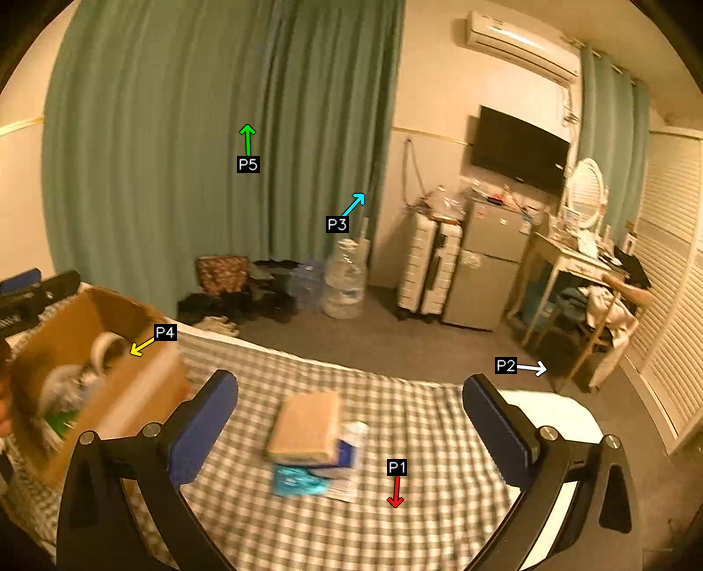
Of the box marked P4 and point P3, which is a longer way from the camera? Measured from the camera, the farther of the box marked P4 and point P3 is point P3.
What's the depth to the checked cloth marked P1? The range from the camera to the checked cloth marked P1 is 0.25 m.
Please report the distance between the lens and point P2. Looking through the camera, point P2 is about 1.31 m away.
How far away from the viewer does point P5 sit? Seen from the camera, point P5 lies at a depth of 1.46 m.
